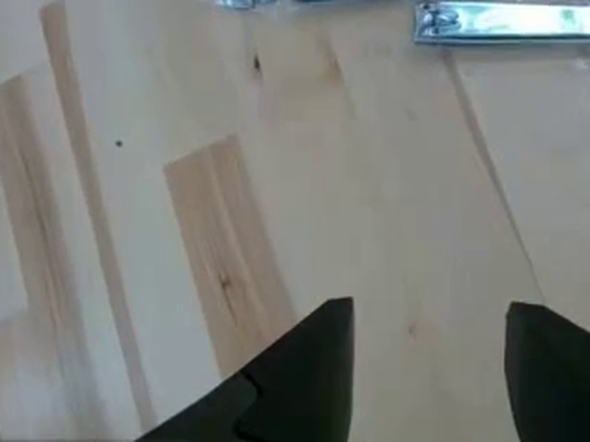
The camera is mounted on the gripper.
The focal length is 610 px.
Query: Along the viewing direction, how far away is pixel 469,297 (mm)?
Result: 219 millimetres.
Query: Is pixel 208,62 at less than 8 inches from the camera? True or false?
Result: False.
